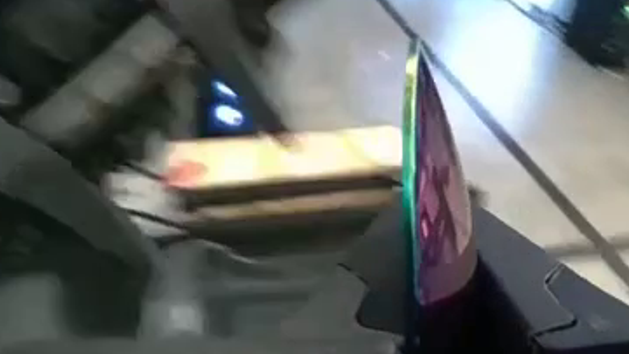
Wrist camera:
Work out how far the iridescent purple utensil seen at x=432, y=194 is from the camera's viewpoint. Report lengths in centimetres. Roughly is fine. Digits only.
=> 7
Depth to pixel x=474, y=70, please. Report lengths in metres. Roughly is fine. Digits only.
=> 2.97
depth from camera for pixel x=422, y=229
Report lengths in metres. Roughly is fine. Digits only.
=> 0.07
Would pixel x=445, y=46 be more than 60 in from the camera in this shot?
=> yep
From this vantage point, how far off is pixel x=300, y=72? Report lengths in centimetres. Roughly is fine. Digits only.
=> 277
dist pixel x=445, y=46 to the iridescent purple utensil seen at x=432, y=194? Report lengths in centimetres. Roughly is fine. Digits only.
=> 331
